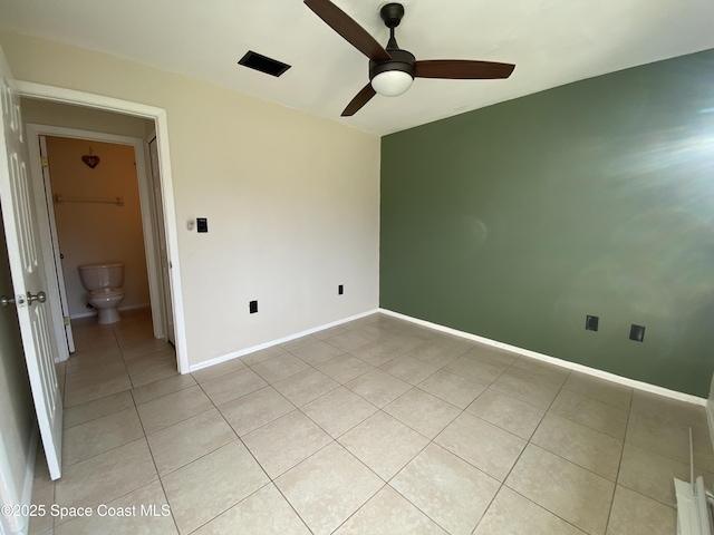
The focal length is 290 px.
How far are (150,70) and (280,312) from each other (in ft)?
7.36

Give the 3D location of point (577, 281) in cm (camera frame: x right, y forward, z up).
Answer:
(187, 242, -12)

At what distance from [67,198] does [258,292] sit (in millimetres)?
3009

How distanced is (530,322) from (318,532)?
243cm

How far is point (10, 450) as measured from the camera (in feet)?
4.00

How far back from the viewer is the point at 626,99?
6.90ft

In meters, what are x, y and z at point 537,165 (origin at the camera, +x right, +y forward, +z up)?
(1.60, 2.54, 0.91)

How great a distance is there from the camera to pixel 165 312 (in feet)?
10.1

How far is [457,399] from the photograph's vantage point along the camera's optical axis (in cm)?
208

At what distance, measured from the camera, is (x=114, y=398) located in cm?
208

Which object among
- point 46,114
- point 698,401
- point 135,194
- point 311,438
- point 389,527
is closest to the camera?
point 389,527

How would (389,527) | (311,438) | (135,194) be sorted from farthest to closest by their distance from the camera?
(135,194) → (311,438) → (389,527)

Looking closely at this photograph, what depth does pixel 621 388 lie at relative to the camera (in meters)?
2.22

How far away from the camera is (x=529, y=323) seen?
2.71m

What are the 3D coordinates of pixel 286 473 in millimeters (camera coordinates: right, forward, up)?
(-365, 1472, -1060)

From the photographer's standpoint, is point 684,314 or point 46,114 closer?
point 684,314

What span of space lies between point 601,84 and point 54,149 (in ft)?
18.9

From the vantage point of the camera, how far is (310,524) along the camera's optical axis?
1221 mm

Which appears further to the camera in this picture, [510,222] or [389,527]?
[510,222]

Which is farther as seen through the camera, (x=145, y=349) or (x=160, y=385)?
(x=145, y=349)

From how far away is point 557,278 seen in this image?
2518 millimetres

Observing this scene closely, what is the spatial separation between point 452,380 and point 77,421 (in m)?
2.61

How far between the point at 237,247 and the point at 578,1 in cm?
278
